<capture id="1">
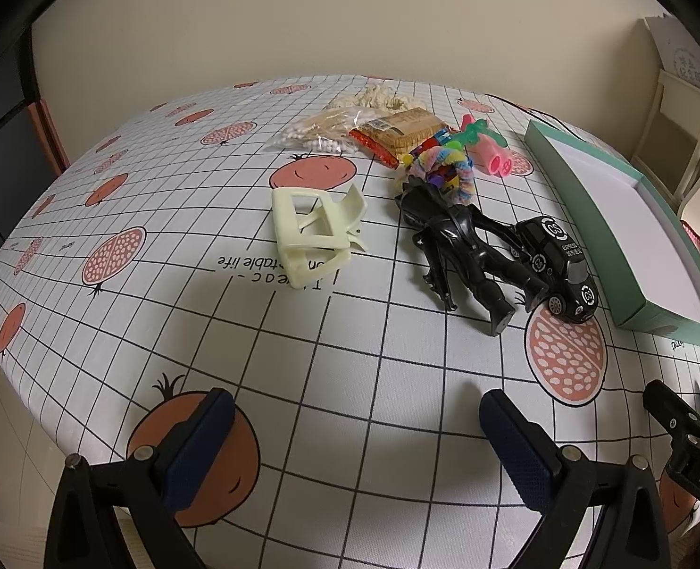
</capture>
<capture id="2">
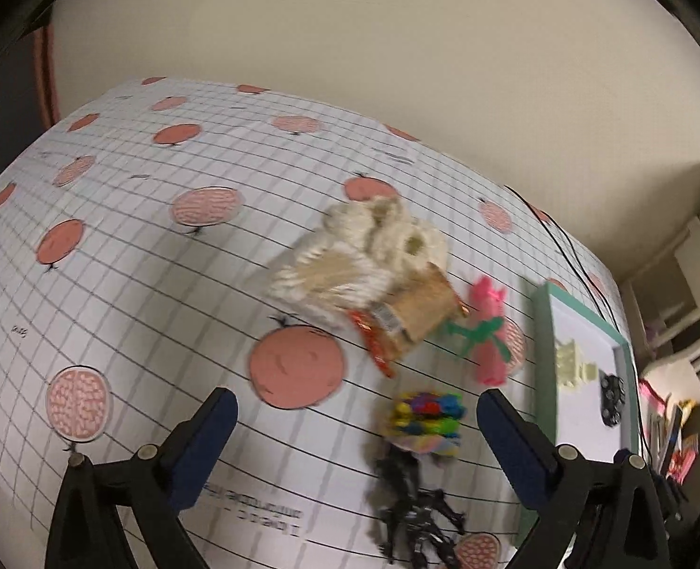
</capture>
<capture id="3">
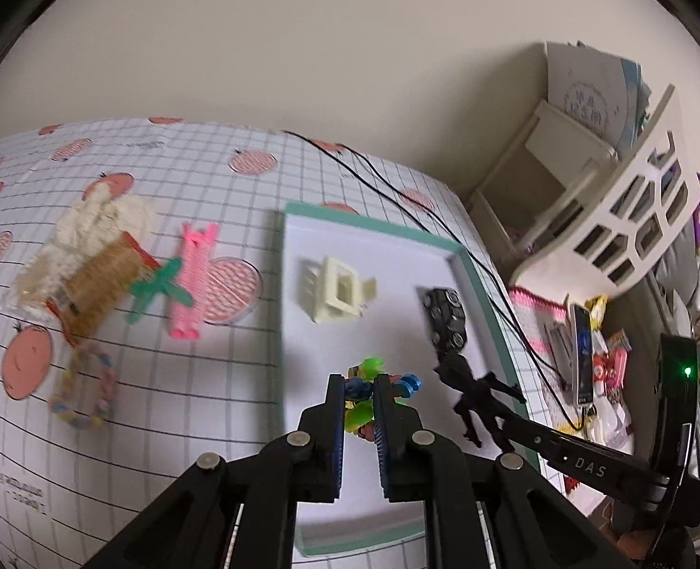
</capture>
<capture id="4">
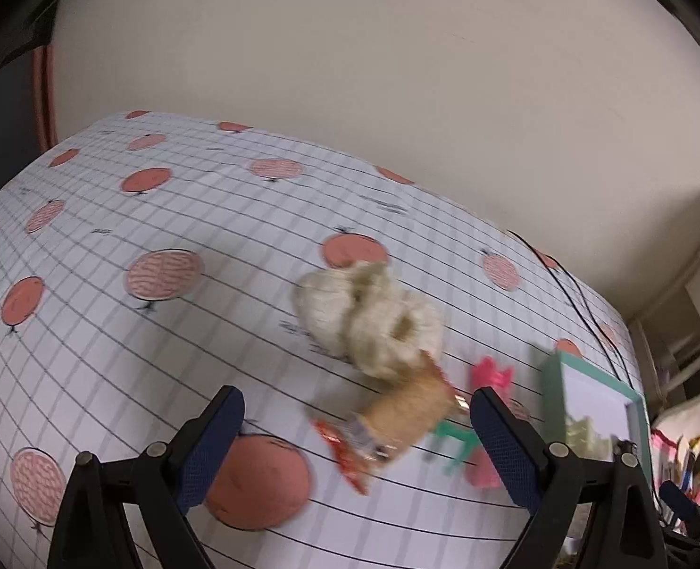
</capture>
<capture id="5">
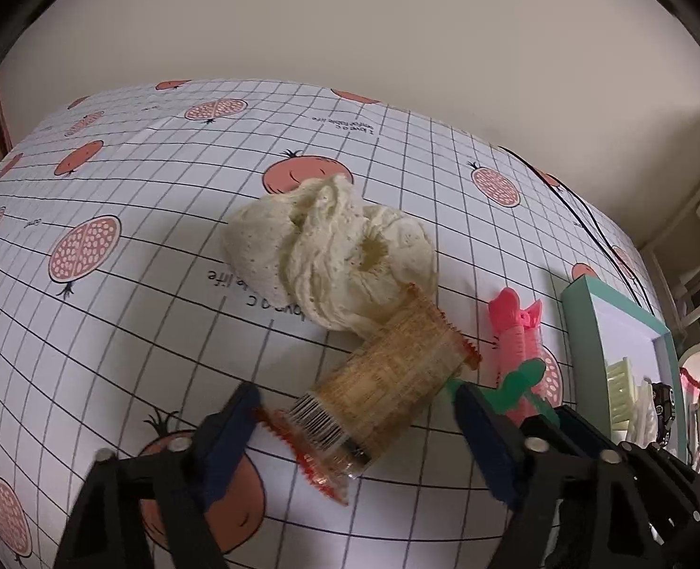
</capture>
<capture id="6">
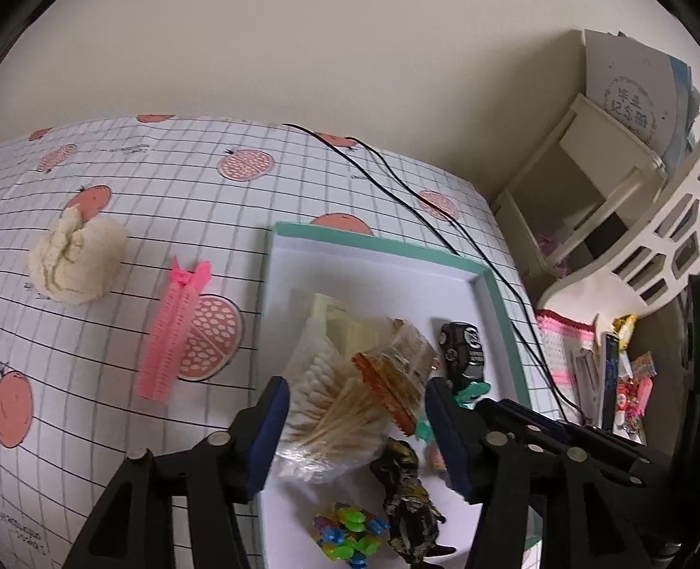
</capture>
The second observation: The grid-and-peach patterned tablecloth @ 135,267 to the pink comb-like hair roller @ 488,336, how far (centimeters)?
30.4 centimeters
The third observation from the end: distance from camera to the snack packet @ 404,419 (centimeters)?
15.8 centimeters
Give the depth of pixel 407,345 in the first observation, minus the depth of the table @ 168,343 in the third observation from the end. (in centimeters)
-4.9 centimeters
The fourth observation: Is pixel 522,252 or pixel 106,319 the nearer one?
pixel 106,319
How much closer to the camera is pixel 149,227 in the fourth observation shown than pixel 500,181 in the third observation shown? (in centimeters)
33.3 centimeters
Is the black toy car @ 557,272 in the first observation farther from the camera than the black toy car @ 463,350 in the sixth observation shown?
no
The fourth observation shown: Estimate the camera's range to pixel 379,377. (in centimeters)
19.1 centimeters
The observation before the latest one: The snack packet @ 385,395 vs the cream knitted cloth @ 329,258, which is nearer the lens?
the snack packet
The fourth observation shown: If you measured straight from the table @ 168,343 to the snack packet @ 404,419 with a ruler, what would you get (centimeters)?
16.9 centimeters
